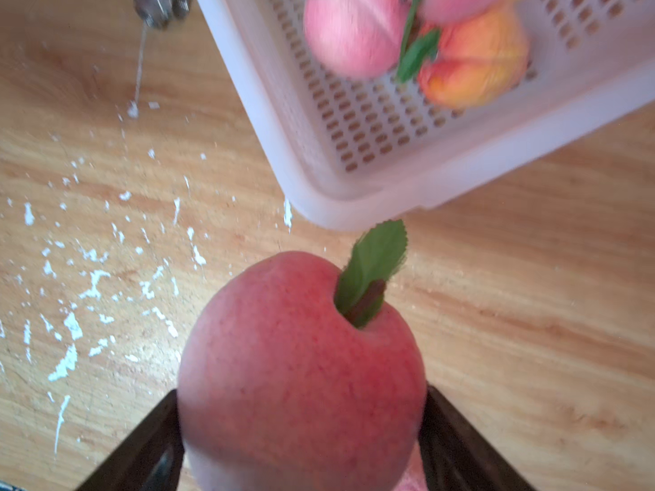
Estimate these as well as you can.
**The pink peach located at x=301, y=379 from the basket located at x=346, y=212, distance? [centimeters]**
approximately 9.5 cm

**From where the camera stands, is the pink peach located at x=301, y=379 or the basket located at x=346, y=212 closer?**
the pink peach

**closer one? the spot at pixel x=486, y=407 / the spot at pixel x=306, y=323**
the spot at pixel x=306, y=323

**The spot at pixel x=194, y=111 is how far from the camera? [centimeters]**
approximately 26.7 cm

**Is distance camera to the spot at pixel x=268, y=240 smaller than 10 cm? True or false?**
false

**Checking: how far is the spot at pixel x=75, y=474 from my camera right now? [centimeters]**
approximately 26.3 cm

